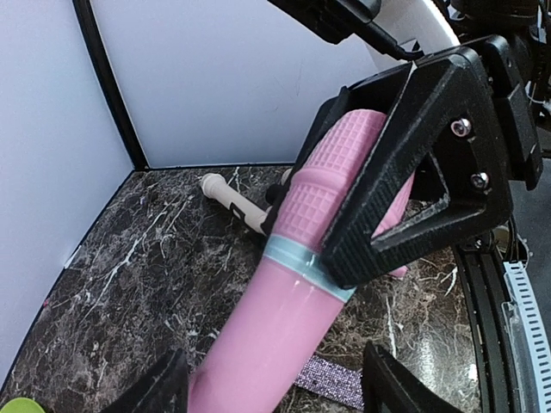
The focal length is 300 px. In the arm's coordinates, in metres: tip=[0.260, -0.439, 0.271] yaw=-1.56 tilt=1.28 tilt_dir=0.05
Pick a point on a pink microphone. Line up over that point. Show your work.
Pink microphone: at (291, 301)
Where the gripper would land: (275, 364)
Error right in the picture ≈ 0.008 m
Error up in the picture ≈ 0.013 m
Picture right, in the arm's axes = (cos(yaw), sin(yaw)) = (cos(-1.56), sin(-1.56)) = (0.011, -1.000)
Picture up, in the arm's axes = (-sin(yaw), cos(yaw)) = (1.000, 0.011)
Move = error right * picture right + error up * picture up = 0.008 * (0.011, -1.000) + 0.013 * (1.000, 0.011) = (0.013, -0.008) m
Target = tip + move = (0.260, -0.439) + (0.013, -0.008) = (0.273, -0.447) m
Distance to move = sqrt(0.013^2 + (-0.008)^2) = 0.015 m
Lined up already (within 0.02 m)? 0.015 < 0.02, so yes
